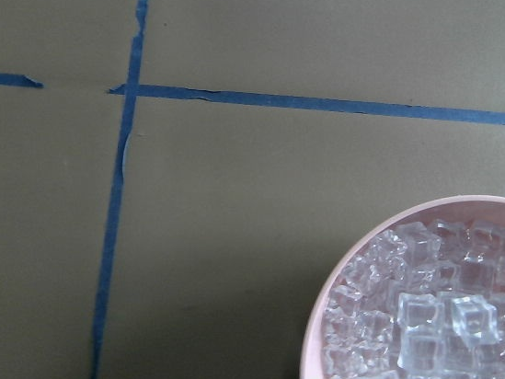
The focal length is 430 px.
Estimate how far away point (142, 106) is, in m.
0.35
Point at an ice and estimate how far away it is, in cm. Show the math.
Pixel: (474, 315)
Edges: (472, 295), (476, 344)
Apparent size = sqrt((476 - 472)^2 + (344 - 295)^2) = 49 px
Real size ≈ 3.1 cm
Depth = focal length * real size / apparent size = 430 * 3.1 / 49 = 27.2 cm
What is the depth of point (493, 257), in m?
0.29
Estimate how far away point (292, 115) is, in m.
0.35
